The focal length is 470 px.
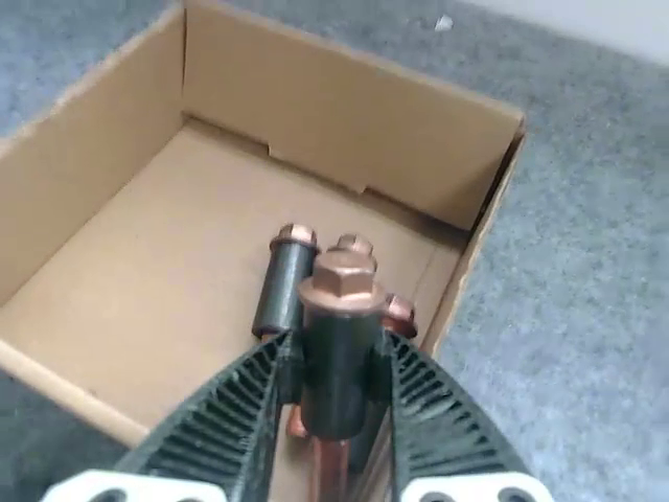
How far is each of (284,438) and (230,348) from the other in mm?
38

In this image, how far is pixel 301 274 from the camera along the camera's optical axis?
174mm

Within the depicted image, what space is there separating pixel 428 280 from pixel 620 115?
15.5cm

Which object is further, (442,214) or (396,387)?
(442,214)

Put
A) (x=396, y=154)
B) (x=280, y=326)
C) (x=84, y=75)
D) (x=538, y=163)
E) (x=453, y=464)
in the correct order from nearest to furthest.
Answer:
(x=453, y=464) → (x=280, y=326) → (x=396, y=154) → (x=538, y=163) → (x=84, y=75)

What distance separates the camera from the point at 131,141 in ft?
0.678

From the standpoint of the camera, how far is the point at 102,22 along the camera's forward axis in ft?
0.931

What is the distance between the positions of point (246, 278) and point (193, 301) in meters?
0.022

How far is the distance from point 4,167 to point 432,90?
15.2cm

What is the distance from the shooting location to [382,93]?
18.7cm

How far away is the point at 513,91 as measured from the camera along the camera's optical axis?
0.263 metres

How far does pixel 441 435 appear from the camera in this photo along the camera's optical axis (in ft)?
0.275

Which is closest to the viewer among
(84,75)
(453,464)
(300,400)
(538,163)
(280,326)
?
(453,464)

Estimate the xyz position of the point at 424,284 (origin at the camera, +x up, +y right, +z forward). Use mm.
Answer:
(-14, 32, 192)

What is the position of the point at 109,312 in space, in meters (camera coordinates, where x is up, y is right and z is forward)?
(-0.023, -0.090, 0.180)

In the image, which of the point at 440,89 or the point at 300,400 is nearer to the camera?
the point at 300,400

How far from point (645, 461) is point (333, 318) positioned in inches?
5.23

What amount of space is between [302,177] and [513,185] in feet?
0.330

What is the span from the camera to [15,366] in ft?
0.387

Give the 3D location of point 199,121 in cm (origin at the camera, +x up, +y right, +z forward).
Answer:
(6.5, -7.3, 23.5)

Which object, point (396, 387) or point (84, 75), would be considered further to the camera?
point (84, 75)

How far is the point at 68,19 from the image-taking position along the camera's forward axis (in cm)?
28.5

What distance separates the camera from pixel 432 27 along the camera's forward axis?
11.48 inches
